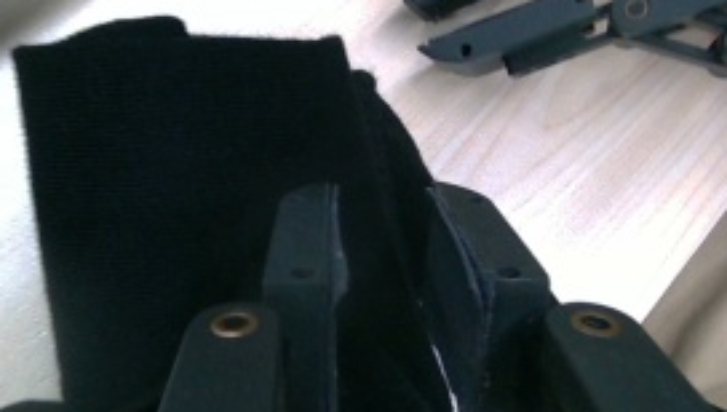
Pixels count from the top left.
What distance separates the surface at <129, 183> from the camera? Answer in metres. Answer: 0.088 metres
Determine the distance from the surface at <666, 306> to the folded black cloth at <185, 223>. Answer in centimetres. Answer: 30.0 centimetres
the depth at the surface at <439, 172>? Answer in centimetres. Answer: 16.2 centimetres
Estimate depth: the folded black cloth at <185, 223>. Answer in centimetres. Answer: 9.0 centimetres
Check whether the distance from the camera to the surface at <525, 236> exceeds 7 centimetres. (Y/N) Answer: Y
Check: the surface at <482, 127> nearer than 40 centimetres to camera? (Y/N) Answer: Y
